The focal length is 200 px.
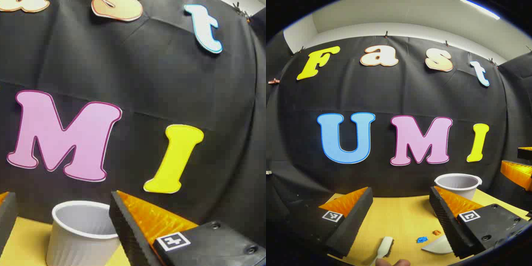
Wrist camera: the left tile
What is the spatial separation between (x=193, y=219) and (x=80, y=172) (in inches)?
25.41

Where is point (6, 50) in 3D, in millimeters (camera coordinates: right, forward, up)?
(-437, 515, 341)

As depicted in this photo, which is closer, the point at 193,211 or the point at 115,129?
the point at 115,129

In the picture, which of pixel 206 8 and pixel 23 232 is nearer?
pixel 23 232

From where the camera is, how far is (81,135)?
0.626 m

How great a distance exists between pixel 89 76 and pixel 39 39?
24.3cm

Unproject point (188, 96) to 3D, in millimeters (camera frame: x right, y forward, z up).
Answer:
(223, 721, 149)

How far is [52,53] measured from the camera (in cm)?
56.4

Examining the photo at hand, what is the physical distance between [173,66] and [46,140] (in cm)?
56.5

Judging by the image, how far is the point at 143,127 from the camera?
68.6 cm

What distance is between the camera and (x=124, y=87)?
25.42 inches

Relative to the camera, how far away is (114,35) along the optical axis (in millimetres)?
617

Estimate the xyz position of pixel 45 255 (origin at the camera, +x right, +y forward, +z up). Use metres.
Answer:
(-0.224, 0.459, -0.467)

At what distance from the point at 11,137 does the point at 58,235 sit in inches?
16.52

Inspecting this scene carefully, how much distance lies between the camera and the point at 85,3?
57.4cm

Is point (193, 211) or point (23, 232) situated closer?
point (23, 232)

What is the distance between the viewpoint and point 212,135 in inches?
30.56

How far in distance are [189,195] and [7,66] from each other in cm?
94.8

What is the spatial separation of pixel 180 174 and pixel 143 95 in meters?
0.382

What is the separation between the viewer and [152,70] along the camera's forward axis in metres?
0.667

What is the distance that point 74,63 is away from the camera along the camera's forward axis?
0.588 meters
